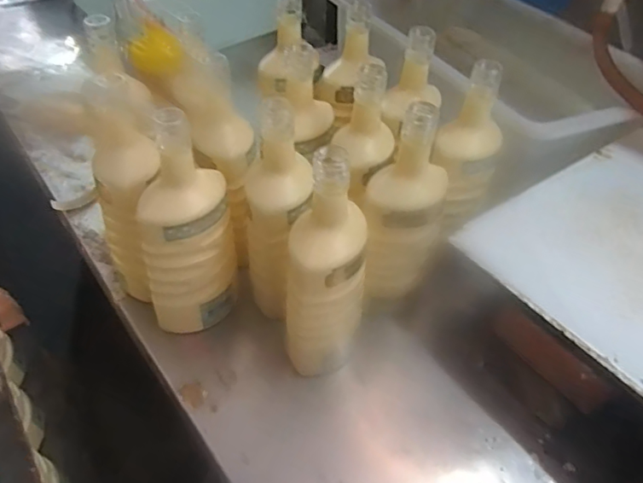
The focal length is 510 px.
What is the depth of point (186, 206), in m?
0.482
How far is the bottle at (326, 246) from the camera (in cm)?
48.9
